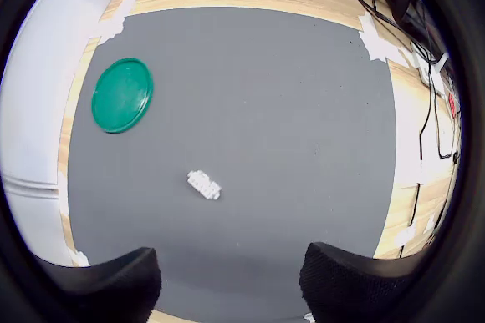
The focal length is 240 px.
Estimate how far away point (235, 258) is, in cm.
18.9
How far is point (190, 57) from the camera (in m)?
0.235
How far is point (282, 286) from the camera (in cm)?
17.6
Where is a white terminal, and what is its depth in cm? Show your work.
Location: (208, 189)
Edges: (189, 171), (218, 197)
Size in pixels = sqrt((218 - 189)^2 + (197 - 171)^2) = 39 px
True size: about 3.2 cm
Distance = focal length * true size / size in pixels = 240 * 3.2 / 39 = 19.7 cm
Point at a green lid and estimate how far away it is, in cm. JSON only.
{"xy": [123, 91], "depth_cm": 23.3}
